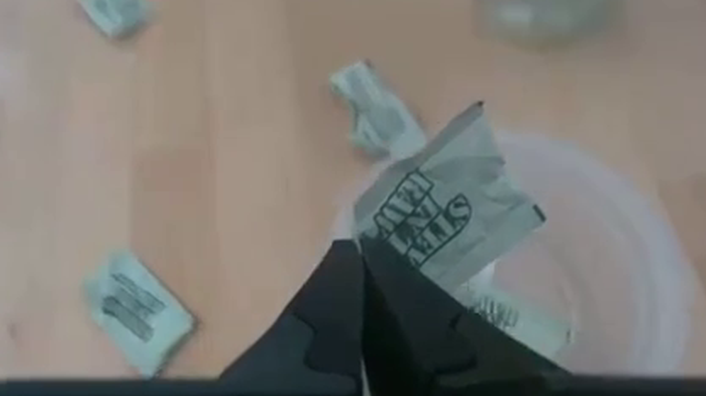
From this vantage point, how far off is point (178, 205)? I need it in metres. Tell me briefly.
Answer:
Estimated at 0.269m.
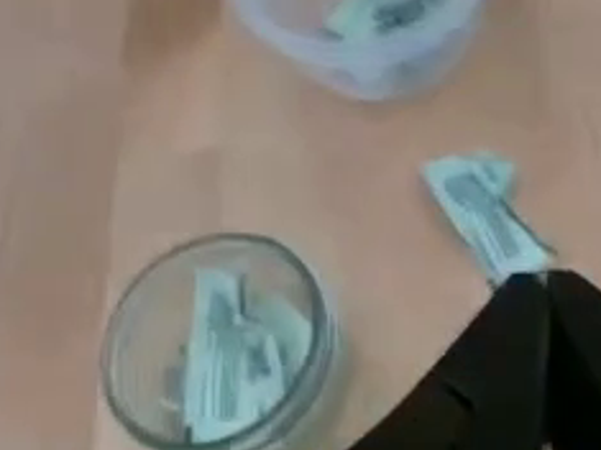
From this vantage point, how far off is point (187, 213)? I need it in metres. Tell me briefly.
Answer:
Estimated at 0.343m.
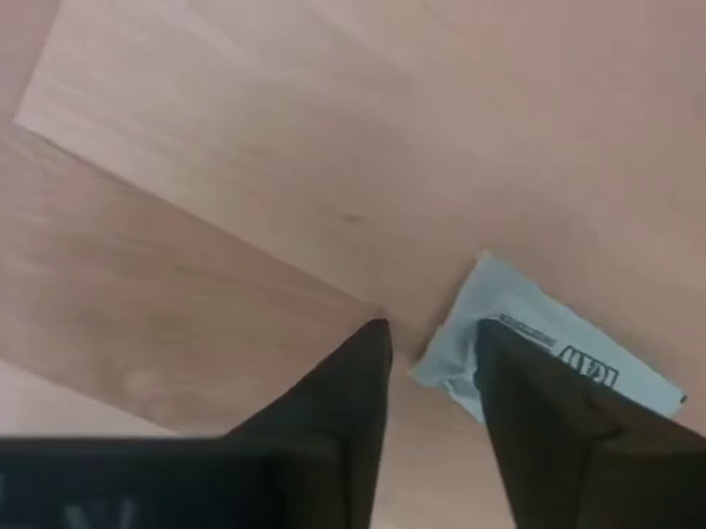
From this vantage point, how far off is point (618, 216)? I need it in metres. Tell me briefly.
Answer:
Estimated at 0.103m.
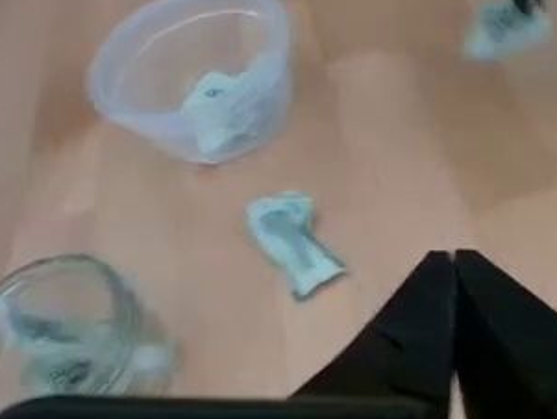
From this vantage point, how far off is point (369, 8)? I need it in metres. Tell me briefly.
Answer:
Estimated at 0.371m.
